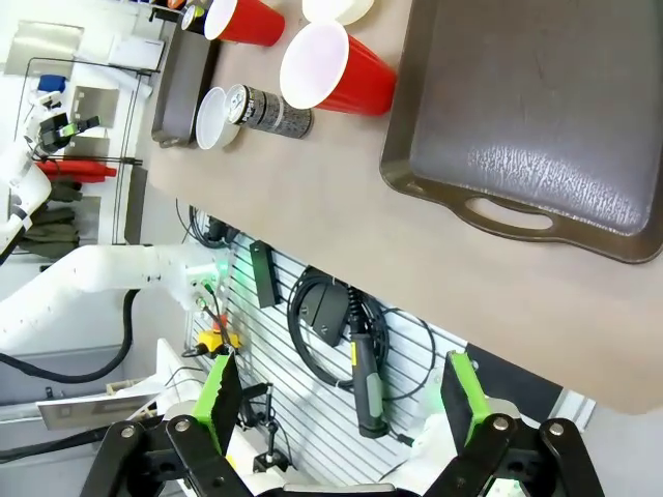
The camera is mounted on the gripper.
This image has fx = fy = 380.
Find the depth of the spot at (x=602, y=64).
Around 23.8 centimeters.
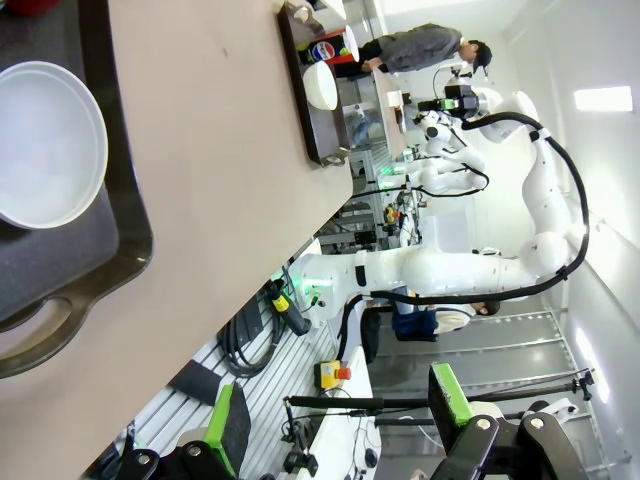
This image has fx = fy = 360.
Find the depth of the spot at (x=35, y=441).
Around 19.5 centimeters.
